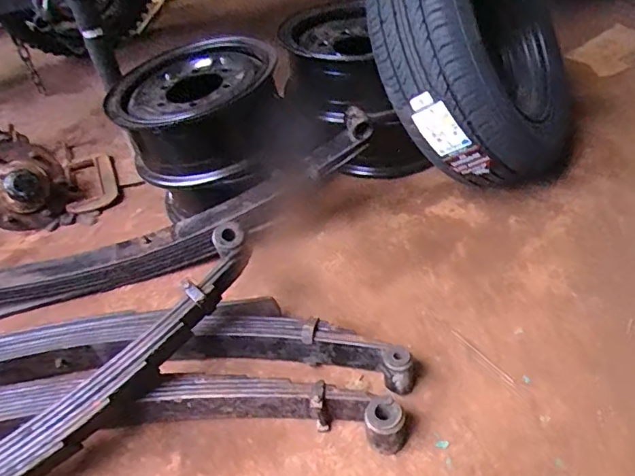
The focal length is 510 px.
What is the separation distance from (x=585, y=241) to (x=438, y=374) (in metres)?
0.491

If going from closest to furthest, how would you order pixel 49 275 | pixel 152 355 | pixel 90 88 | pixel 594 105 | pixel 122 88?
pixel 152 355
pixel 49 275
pixel 122 88
pixel 594 105
pixel 90 88

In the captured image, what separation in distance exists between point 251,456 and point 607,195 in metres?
1.036

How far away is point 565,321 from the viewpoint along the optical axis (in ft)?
3.252

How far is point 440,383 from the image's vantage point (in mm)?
923

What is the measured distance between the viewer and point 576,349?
946 mm

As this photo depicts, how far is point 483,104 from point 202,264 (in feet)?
2.305

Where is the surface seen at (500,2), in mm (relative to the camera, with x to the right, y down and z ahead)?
(455, -584, 1263)

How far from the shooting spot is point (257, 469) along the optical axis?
2.745 feet

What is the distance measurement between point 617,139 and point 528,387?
2.881ft

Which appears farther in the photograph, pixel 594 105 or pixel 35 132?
pixel 35 132

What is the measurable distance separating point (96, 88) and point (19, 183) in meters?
0.905

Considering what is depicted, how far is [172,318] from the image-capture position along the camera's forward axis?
2.794 feet

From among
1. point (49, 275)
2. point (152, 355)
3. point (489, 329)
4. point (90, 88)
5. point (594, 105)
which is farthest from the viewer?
point (90, 88)

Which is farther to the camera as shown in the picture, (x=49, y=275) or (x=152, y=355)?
(x=49, y=275)

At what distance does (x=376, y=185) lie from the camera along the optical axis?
1319mm

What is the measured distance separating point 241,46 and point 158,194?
1.530ft

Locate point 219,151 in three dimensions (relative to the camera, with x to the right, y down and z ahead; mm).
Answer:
(-240, -213, 1252)

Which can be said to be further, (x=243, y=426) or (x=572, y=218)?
(x=572, y=218)

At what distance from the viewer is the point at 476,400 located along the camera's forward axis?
0.896m

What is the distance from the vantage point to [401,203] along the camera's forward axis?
50.90 inches

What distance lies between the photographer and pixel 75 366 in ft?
3.233

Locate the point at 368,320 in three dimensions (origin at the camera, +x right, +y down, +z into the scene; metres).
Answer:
(0.105, 0.168, 1.037)
